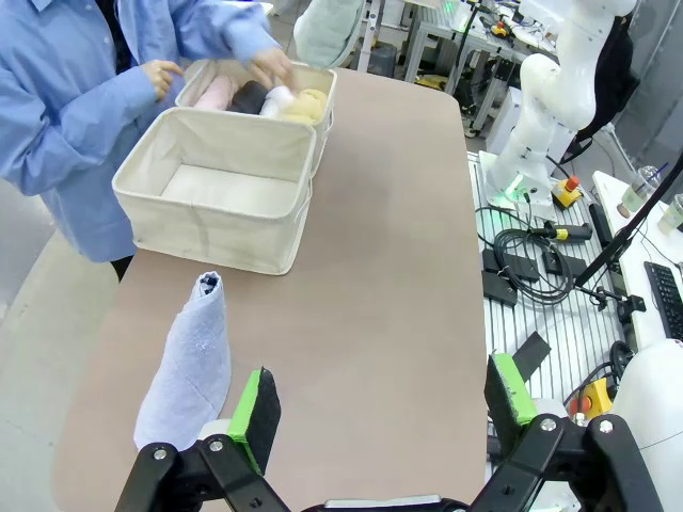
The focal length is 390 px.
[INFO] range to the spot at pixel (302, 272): 24 inches
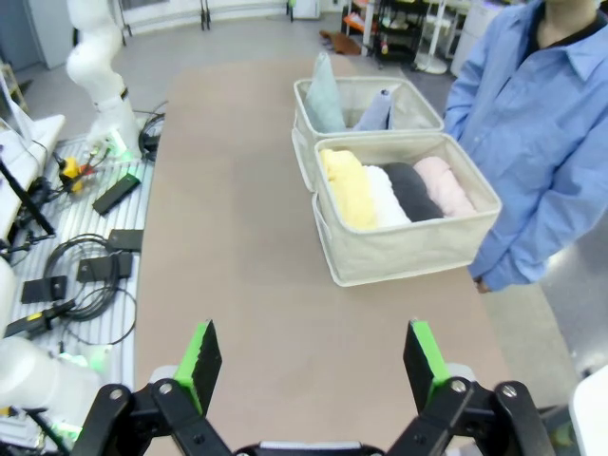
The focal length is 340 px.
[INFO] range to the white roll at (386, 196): 23 inches
